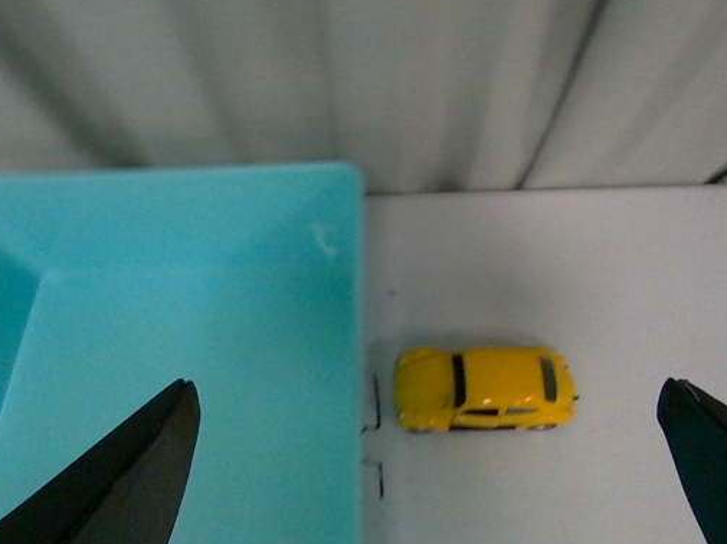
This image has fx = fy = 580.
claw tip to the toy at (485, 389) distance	21.9 centimeters
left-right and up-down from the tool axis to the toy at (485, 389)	right 5.4 centimeters; down 14.4 centimeters
